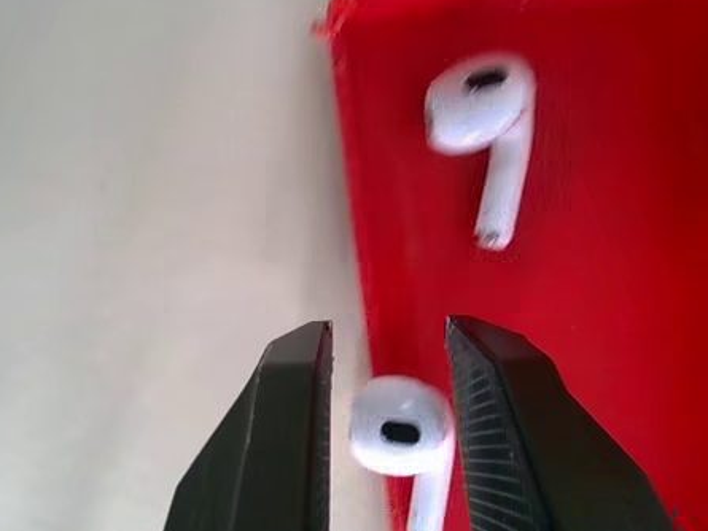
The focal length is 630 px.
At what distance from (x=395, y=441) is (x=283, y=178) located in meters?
0.058

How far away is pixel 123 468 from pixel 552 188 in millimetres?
107

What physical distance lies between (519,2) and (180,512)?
112 mm

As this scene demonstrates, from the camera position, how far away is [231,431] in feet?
0.226

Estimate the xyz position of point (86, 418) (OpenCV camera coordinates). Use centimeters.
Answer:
(-5.6, 3.2, 13.0)

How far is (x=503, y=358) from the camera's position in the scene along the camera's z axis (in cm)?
7.8

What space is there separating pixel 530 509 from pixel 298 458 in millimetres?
24

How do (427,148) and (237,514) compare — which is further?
(427,148)

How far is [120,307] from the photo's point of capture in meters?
0.131

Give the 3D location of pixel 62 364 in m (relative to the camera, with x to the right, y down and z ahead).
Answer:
(-0.061, 0.021, 0.130)

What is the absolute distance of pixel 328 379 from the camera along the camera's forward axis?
0.293 ft

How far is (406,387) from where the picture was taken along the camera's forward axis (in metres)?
0.110

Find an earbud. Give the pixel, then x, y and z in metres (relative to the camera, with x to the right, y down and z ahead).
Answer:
(400, 439), at (0.008, 0.030, 0.108)

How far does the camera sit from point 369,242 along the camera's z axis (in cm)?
12.4

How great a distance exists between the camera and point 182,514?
0.202 feet

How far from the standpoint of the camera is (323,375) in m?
0.081

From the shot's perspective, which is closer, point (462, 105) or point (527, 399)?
point (527, 399)

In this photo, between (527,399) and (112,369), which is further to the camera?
(112,369)
